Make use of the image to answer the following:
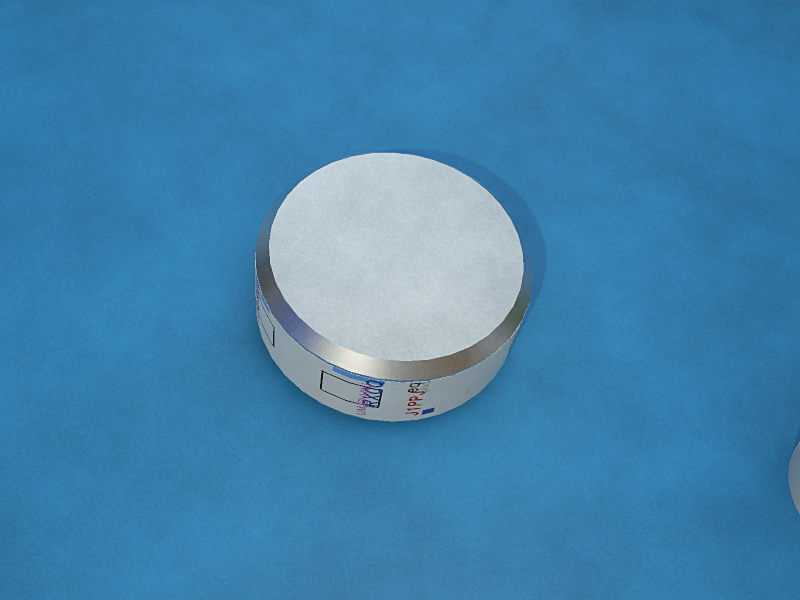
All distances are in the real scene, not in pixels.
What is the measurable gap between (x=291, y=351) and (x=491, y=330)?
5.8cm

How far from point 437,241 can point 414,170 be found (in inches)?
1.12

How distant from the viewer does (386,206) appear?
28.8cm

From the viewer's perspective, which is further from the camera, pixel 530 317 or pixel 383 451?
pixel 530 317

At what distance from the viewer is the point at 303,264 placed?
0.272m

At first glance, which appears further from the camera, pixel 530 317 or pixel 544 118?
pixel 544 118

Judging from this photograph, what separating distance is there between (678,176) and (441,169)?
0.365ft

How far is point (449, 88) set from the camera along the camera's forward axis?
37.0cm

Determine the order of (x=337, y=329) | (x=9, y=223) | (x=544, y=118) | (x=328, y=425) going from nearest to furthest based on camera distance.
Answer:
(x=337, y=329)
(x=328, y=425)
(x=9, y=223)
(x=544, y=118)

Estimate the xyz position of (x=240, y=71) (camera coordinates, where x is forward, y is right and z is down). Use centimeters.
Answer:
(36.1, -6.2, -8.9)

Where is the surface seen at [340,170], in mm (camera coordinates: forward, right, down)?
(294, -19, -41)

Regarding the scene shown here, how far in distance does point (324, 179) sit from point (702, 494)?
5.99 inches

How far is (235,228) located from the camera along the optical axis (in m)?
0.320

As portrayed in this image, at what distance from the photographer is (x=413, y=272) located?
0.276 m

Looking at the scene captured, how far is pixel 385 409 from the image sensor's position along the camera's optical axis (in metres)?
0.275

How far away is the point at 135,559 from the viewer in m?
0.255

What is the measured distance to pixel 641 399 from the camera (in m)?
0.302
